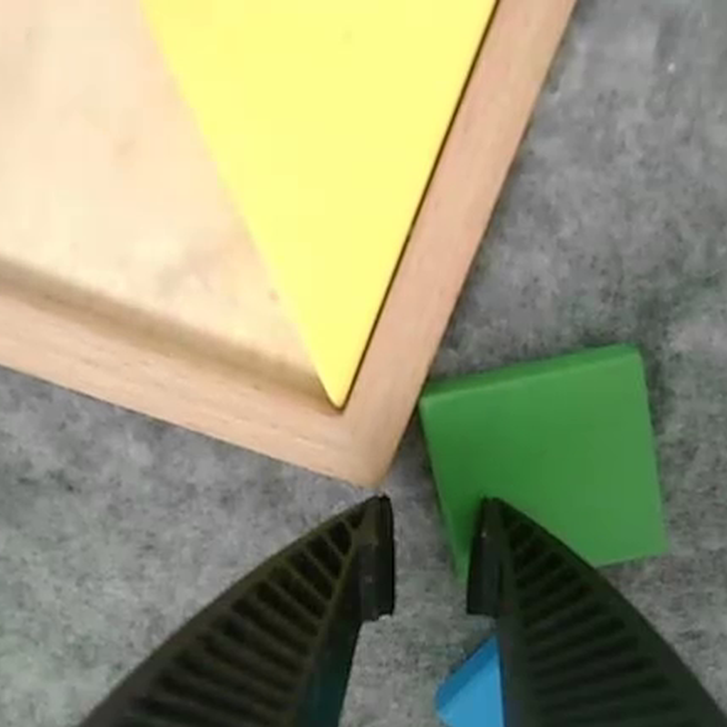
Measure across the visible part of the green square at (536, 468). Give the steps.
Actual size: about 3.6 cm
Edge pixels: (436, 489), (655, 445)
Size in pixels = sqrt((655 - 436)^2 + (489 - 445)^2) = 223 px
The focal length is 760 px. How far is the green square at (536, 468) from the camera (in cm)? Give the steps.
Depth = focal length * actual size / size in pixels = 760 * 3.6 / 223 = 12.3 cm
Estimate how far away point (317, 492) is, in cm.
13.0
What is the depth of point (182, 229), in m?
0.116
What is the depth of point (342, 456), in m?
0.120
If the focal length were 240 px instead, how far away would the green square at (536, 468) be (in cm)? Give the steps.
Depth = focal length * actual size / size in pixels = 240 * 3.6 / 223 = 3.9 cm
